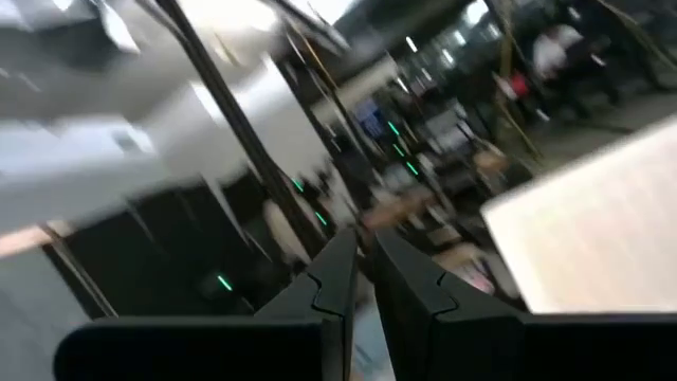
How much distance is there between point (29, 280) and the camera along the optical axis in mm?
1622

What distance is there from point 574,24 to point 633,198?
3717mm

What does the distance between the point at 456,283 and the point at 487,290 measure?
1.893 feet

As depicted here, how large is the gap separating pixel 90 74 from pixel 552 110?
382.7 centimetres

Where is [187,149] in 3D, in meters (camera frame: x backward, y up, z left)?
(-2.904, 0.331, 1.262)

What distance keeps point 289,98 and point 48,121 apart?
5.769ft

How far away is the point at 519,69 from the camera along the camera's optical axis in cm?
330.4

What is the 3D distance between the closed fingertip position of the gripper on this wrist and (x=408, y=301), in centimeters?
3.8

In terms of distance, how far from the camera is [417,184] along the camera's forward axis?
1835 millimetres

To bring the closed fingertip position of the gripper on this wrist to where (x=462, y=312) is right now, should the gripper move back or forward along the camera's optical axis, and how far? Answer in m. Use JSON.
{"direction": "back", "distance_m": 0.051}

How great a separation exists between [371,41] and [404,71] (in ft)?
1.404

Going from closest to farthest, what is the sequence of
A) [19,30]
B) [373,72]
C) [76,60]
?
[19,30]
[76,60]
[373,72]

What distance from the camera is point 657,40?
3016 millimetres

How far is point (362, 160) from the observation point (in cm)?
273.4

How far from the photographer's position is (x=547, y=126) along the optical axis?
129.77 inches

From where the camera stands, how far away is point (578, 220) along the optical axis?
1.444 feet

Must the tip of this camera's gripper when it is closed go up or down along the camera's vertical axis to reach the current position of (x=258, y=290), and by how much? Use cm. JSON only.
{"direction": "down", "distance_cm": 25.6}

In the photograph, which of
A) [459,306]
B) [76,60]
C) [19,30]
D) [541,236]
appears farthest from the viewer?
[76,60]

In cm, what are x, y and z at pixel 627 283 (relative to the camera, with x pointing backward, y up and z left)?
(-43.7, -12.0, -37.1)

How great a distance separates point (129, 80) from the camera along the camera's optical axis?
2.504 m

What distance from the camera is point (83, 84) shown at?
230.9 cm

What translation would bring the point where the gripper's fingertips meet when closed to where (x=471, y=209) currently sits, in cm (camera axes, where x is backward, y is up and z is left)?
(-46.2, -1.4, -21.0)

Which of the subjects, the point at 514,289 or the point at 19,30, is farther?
the point at 19,30

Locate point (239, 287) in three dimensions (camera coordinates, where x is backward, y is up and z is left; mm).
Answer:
(-897, -255, 255)

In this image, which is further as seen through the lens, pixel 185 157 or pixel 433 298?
pixel 185 157

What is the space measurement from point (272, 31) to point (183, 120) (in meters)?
1.068

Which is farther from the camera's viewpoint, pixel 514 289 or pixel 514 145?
pixel 514 145
